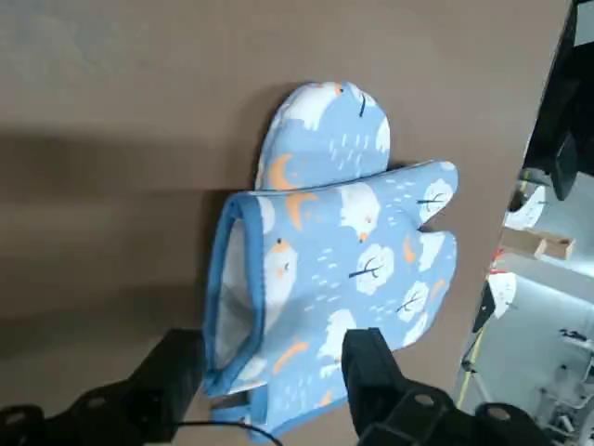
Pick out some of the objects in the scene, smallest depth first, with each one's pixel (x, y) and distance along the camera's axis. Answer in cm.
1. blue oven mitt: [291, 272], 20.0 cm
2. blue oven mitt: [327, 133], 21.8 cm
3. black chair: [561, 145], 79.7 cm

